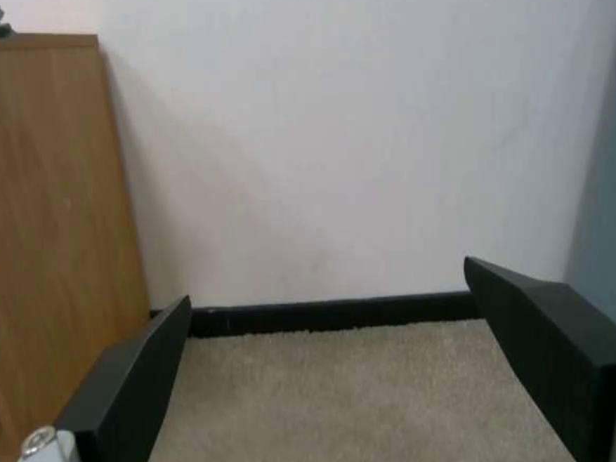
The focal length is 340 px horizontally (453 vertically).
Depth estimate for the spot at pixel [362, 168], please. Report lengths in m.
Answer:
0.603
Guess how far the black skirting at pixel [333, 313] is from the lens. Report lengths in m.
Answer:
0.678
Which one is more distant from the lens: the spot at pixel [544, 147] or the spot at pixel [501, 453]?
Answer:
spot at pixel [544, 147]
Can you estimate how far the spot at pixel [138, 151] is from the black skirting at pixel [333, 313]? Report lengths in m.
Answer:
0.422
